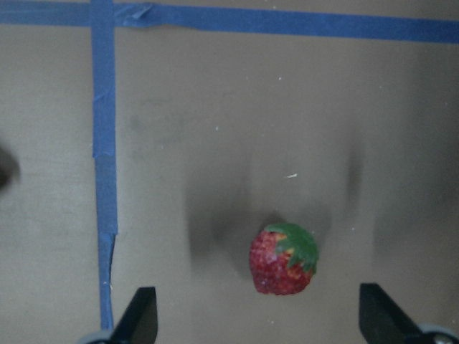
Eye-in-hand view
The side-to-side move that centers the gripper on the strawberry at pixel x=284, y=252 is 1 centimetre right.
